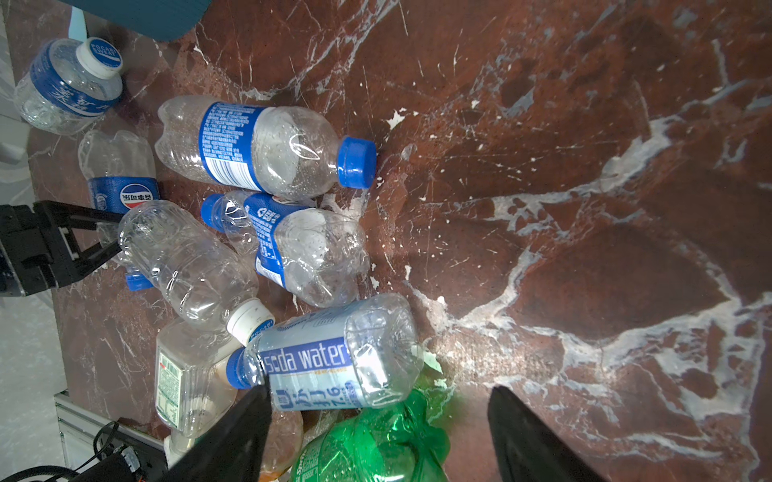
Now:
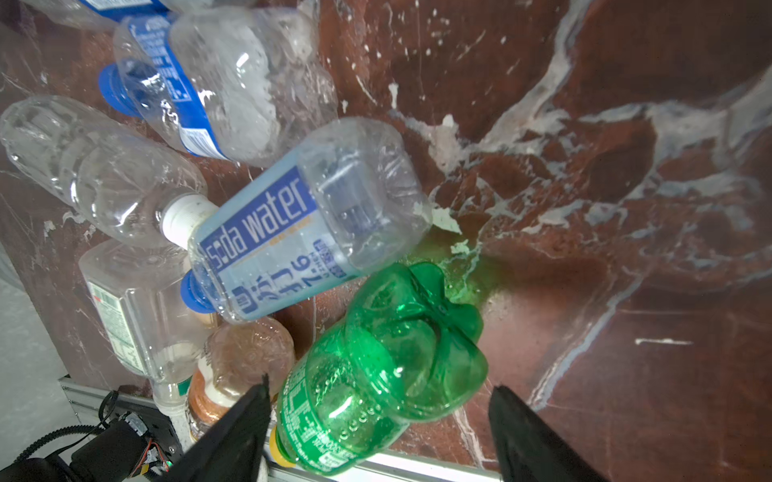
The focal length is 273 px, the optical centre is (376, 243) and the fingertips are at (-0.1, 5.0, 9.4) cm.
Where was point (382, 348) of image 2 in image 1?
[379, 460]
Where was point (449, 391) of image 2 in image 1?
out of view
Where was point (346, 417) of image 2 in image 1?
out of view
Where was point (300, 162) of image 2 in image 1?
[346, 336]
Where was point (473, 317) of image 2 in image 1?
[443, 442]
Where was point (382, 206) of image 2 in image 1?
[393, 371]
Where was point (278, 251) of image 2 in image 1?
[319, 379]
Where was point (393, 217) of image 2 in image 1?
[398, 375]
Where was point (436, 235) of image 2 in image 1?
[424, 370]
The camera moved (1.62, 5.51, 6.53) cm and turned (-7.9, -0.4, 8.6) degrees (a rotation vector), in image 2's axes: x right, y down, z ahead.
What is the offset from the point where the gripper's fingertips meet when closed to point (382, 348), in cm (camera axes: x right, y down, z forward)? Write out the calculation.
Match in image 1: (379, 460)
Lens distortion: small, but non-square pixels can throw off triangulation
Depth ~ 10.3 cm
Right of the camera ~ 0.3 cm
Down from the camera ~ 3.7 cm
Offset = (right, down, depth) - fingertips = (0.3, 3.7, 10.3) - (-0.1, 5.0, 9.4) = (0.4, -1.3, 0.9) cm
Between the fingers? maybe
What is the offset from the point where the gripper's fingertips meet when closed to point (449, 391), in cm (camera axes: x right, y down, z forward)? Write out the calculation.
Match in image 1: out of view, so can't triangulate
Depth ~ 10.3 cm
Right of the camera ~ 2.8 cm
Down from the camera ~ 5.3 cm
Offset = (right, down, depth) - fingertips = (2.8, 5.3, 10.3) - (-0.1, 5.0, 9.4) = (2.9, 0.3, 0.9) cm
Between the fingers? maybe
